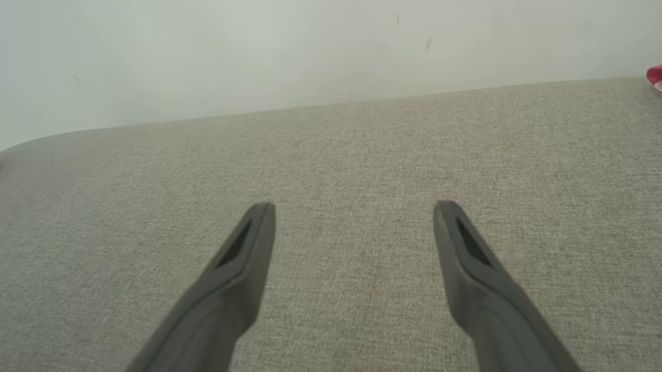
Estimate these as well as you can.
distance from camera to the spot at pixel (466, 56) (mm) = 443
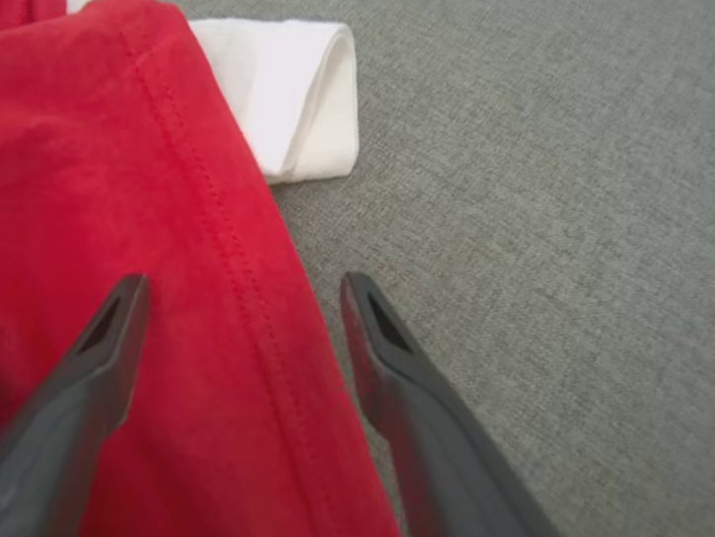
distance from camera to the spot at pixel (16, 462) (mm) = 56
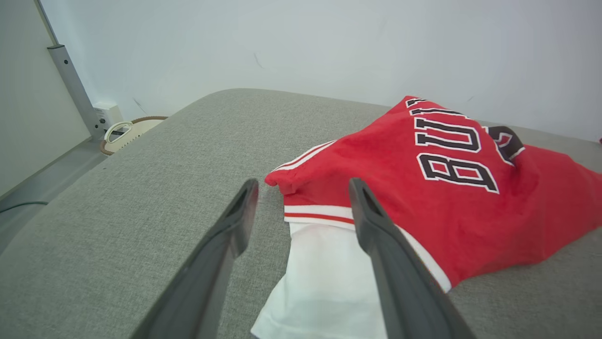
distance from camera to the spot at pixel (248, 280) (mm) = 169
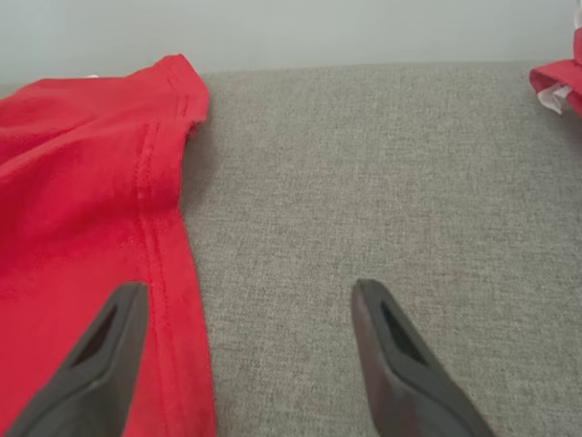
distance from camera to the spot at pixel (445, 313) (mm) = 162
